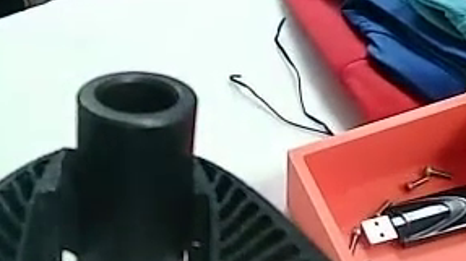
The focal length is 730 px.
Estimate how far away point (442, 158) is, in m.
0.364
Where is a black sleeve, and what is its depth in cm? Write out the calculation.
Pixel: (135, 164)
Endpoints: (78, 190), (193, 193)
Size in pixels = sqrt((193 - 78)^2 + (193 - 190)^2) = 115 px
Actual size ≈ 2.0 cm
Distance = focal length * actual size / size in pixels = 730 * 2.0 / 115 = 12.7 cm
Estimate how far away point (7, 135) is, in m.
0.425
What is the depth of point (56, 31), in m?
0.473
